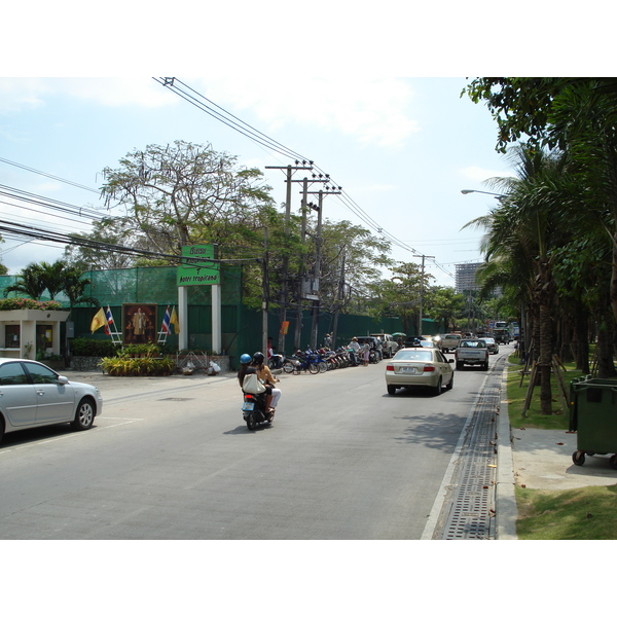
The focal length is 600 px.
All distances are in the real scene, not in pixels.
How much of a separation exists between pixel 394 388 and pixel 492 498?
11341 mm

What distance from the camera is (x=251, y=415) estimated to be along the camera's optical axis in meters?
11.9

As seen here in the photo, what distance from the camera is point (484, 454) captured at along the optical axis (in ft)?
33.2

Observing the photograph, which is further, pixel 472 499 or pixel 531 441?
pixel 531 441

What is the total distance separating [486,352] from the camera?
31.8 metres

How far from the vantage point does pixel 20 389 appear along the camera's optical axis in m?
10.5

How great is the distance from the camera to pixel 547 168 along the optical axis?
14.9m

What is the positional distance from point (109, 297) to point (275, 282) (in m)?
9.17

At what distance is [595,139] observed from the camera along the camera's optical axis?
776cm

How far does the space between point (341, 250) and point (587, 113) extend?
120ft

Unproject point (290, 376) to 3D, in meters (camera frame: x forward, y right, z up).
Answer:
(27.38, -0.83, -3.14)

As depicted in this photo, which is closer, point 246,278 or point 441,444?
point 441,444

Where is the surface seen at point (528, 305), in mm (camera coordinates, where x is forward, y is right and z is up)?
(25500, 9384, 110)

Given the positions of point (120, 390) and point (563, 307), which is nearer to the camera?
point (120, 390)

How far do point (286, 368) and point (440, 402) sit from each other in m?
13.3

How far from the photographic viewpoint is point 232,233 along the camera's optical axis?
31516mm

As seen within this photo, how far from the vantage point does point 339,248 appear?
149ft

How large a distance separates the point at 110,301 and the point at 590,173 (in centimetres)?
2886

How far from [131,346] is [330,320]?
60.0 feet

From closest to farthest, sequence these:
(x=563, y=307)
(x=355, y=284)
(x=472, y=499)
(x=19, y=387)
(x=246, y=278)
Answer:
1. (x=472, y=499)
2. (x=19, y=387)
3. (x=563, y=307)
4. (x=246, y=278)
5. (x=355, y=284)

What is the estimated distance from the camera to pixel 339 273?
45781 mm

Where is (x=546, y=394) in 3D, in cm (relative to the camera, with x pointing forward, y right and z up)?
(1387, 553, -200)

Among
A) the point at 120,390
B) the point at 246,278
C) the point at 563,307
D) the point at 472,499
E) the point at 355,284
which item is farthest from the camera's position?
the point at 355,284
